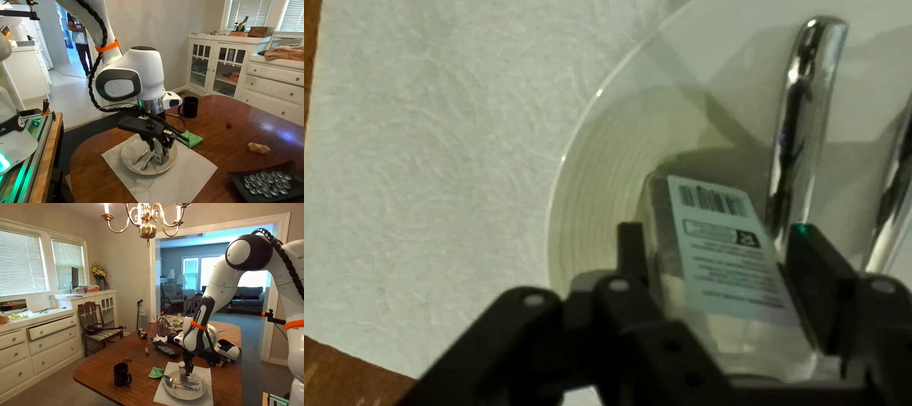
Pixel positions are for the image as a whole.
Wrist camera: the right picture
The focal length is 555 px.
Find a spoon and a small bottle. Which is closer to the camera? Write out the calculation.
Spoon: at (806, 121), depth: about 19.9 cm
Small bottle: at (730, 250), depth: about 16.3 cm
Compare the depths: 16.3 < 19.9
Closer to the camera: small bottle
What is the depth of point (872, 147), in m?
0.202
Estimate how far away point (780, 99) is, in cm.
19.9
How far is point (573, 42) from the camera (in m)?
0.204
